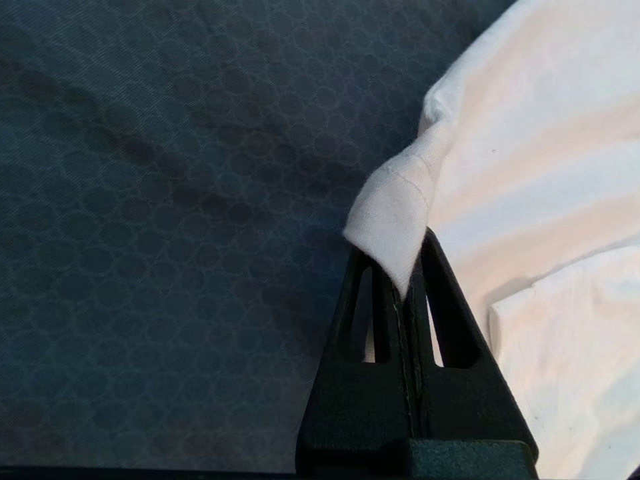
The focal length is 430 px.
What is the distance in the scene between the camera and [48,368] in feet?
0.338

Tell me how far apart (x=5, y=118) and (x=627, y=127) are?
0.934 ft

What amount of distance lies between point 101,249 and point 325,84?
8.4 cm

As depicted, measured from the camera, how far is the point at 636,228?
0.242 metres

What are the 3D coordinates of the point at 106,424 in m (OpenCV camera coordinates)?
(-0.051, 0.045, 0.108)

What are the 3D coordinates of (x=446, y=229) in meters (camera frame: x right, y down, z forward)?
(0.049, -0.004, 0.164)

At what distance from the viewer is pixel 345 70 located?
148mm

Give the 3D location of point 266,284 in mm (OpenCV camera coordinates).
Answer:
(-16, 13, 131)

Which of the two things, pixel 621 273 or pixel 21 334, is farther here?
pixel 621 273

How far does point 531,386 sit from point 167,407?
0.158m

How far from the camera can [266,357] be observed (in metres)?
0.130

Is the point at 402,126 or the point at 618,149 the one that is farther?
the point at 618,149

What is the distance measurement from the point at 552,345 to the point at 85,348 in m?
0.193

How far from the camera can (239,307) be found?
0.415 feet

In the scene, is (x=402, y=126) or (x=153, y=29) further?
(x=402, y=126)

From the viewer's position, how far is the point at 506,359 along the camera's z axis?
184 mm

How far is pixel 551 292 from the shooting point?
0.666 ft

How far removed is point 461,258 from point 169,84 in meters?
0.117

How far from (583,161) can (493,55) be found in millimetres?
84

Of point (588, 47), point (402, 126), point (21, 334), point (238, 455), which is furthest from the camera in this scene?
point (588, 47)

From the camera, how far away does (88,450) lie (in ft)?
0.348

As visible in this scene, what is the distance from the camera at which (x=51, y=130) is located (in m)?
0.106

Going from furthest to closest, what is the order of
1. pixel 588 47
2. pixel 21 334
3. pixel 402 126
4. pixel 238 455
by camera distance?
pixel 588 47
pixel 402 126
pixel 238 455
pixel 21 334
